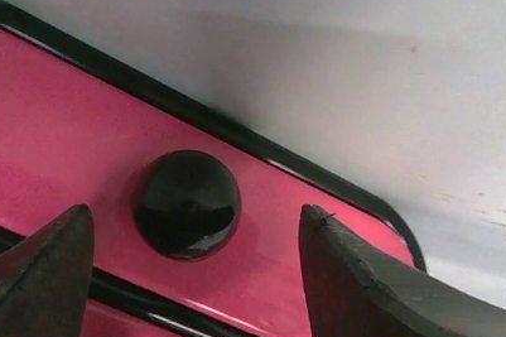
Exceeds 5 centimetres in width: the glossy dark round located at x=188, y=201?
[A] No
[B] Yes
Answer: A
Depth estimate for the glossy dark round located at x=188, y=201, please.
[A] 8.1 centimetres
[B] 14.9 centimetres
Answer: B
